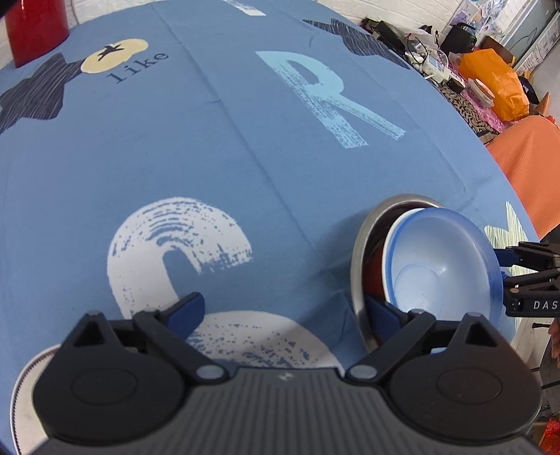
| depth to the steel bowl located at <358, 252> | 6in |
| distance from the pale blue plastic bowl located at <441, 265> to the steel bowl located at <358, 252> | 3in |
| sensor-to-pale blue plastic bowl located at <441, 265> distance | 7in |
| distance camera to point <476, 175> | 13in |
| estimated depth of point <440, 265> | 7in |
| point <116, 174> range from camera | 7in |
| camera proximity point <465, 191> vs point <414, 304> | point <414, 304> |
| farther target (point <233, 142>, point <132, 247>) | point <233, 142> |
